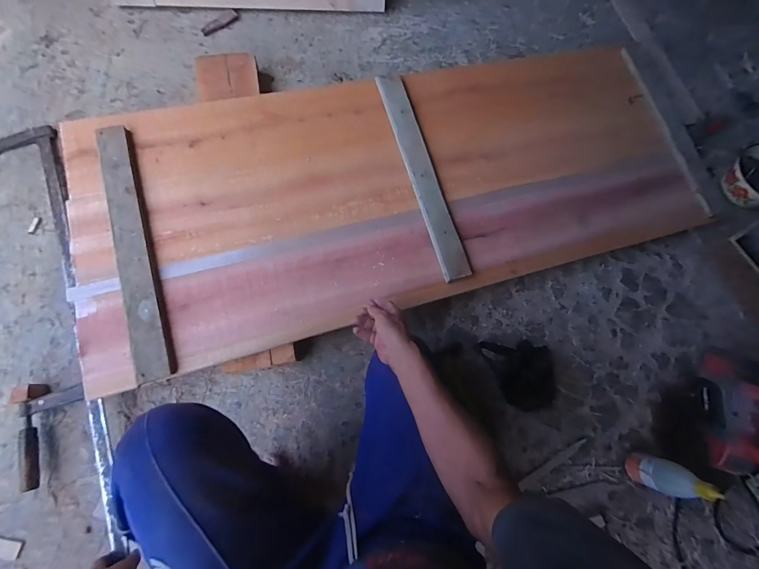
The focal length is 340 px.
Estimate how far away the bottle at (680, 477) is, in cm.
71.9
